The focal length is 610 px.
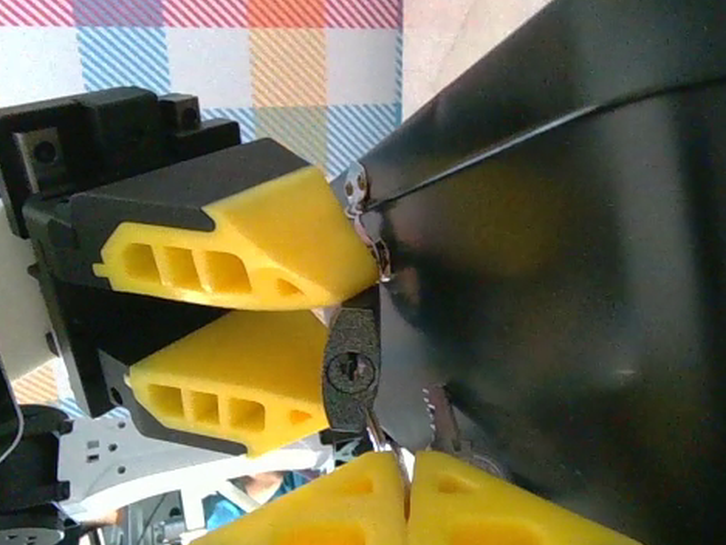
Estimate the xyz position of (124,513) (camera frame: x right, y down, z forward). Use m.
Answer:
(-0.376, 0.380, 0.987)

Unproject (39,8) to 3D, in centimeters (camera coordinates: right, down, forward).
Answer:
(-32.6, -26.7, 62.1)

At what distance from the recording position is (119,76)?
0.66m

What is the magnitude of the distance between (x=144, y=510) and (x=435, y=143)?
104.5cm

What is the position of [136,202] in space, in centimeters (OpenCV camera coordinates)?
(-5.0, -1.6, 13.8)

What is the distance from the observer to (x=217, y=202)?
135 mm

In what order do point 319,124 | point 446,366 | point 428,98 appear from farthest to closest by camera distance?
point 319,124
point 428,98
point 446,366

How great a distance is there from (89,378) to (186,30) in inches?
22.71

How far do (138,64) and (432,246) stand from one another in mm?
632

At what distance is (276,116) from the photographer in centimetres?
72.1

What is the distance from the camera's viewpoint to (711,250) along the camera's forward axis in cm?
6.2

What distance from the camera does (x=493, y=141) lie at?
0.309 feet

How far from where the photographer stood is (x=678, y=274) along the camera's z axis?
0.211ft

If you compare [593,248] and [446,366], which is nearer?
[593,248]

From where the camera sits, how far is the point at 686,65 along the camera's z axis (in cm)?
6.0

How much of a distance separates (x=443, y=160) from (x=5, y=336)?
0.433 ft

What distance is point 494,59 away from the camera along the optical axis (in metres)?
0.09

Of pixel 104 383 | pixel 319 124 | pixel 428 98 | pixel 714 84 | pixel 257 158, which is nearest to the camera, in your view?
pixel 714 84

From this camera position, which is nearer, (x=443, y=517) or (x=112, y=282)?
(x=443, y=517)

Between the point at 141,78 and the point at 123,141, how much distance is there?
0.56 meters

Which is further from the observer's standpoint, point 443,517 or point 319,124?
point 319,124

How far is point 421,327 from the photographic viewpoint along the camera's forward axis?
0.476 ft

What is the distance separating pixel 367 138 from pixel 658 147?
2.336ft
